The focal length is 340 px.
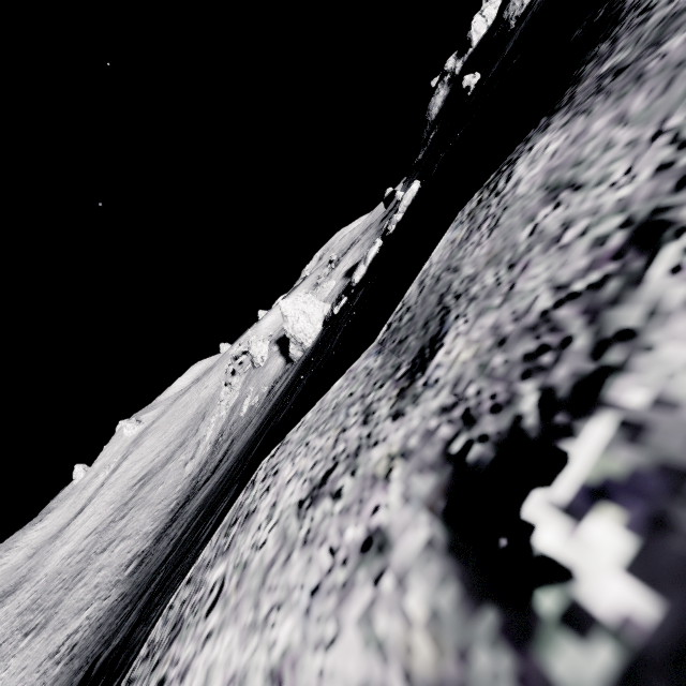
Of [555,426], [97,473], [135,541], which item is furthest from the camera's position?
[97,473]

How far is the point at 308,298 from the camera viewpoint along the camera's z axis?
18766 millimetres

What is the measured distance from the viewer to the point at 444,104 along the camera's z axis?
30.7 m

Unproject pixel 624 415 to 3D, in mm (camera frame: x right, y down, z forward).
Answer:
(287, 74, 350)

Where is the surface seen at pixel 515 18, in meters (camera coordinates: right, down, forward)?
(7.69, -14.49, 15.33)

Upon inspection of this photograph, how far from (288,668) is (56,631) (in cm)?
3237

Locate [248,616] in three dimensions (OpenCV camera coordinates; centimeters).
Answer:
(-18, 52, 65)

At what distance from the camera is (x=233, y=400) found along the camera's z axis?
26.9 m

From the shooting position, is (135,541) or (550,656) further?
(135,541)

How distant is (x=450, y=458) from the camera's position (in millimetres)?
500

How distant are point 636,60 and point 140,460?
170ft

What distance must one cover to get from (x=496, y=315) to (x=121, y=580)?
87.2 feet

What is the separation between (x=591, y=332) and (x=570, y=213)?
1.04ft

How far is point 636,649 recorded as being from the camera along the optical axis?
24cm

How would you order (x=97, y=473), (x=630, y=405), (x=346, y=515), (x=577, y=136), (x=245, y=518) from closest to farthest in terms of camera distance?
(x=630, y=405), (x=346, y=515), (x=577, y=136), (x=245, y=518), (x=97, y=473)

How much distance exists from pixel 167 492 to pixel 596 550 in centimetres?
3223

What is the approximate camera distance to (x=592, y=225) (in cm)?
56

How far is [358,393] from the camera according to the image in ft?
3.09

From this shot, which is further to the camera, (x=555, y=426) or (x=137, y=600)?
(x=137, y=600)

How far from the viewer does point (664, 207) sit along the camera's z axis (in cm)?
47

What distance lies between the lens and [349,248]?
112ft

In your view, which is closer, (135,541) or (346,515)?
(346,515)

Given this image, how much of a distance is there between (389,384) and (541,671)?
0.58 metres
